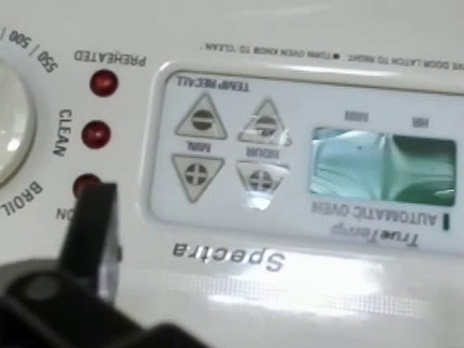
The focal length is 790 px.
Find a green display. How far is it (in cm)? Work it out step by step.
Location: (371, 167)
Edge pixels: (312, 160), (456, 173)
Span in the image = sqrt((456 - 312)**2 + (173 - 160)**2) = 145 px
Actual span ~ 4.3 cm
Depth = focal length * actual span / span in the image = 790 * 4.3 / 145 = 23.4 cm
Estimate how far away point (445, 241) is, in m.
0.235
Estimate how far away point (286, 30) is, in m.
0.256
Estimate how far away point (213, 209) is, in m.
0.244
